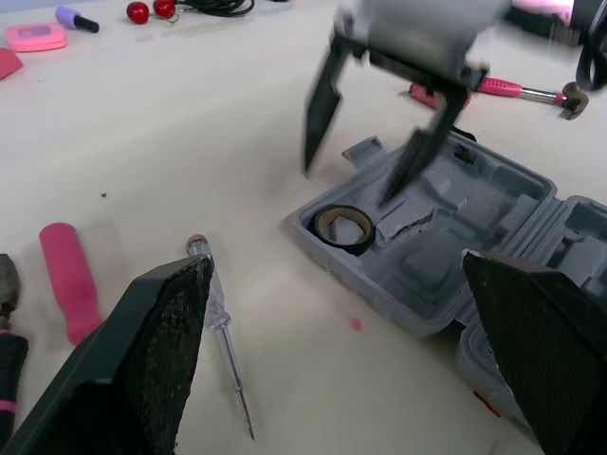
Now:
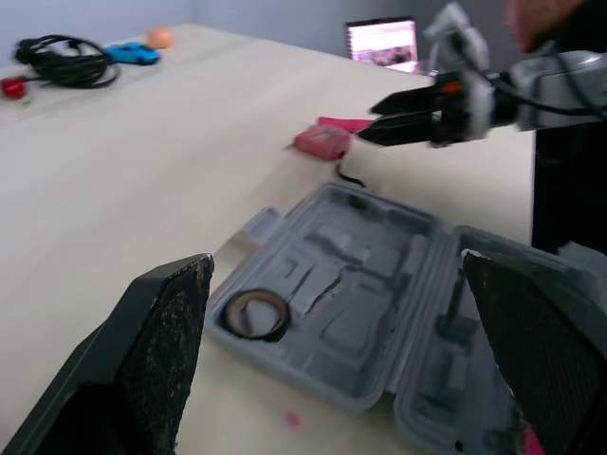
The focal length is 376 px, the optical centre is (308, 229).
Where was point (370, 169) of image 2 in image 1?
[486, 127]
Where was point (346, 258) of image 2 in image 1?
[441, 201]
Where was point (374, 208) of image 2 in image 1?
[481, 162]
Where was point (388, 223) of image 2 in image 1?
[493, 180]
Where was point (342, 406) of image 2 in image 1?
[408, 324]
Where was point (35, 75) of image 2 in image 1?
[182, 0]
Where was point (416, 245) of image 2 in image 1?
[521, 204]
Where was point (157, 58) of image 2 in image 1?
out of view
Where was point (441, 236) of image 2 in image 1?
[552, 201]
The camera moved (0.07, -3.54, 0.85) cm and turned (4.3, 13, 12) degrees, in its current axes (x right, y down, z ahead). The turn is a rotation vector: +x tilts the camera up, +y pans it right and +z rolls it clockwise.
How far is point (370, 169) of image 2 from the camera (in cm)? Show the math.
Match in image 1: (486, 127)
Lens distortion: small
Without the rotation = (486, 127) rotated by (-4.3, -13, -12) degrees = (369, 139)
Parallax in y = 139 - 169 = -30 px
Pixels from centre = 139 - 229 = -90 px
Depth = (focal length × move down - pixels from centre × move ahead) / parallax = (376 × (-3.54) - (-90) × 0.85) / (-30) = (-1331.04 - (-76.5)) / (-30) = -1254.54 / (-30) = 41.8 cm
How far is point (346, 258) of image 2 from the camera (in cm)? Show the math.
Match in image 1: (441, 201)
Lens distortion: small
Without the rotation = (441, 201) rotated by (-4.3, -13, -12) degrees = (346, 213)
Parallax in y = 213 - 258 = -45 px
Pixels from centre = 213 - 229 = -16 px
Depth = (focal length × move down - pixels from centre × move ahead) / parallax = (376 × (-3.54) - (-16) × 0.85) / (-45) = (-1331.04 - (-13.6)) / (-45) = -1317.44 / (-45) = 29.3 cm
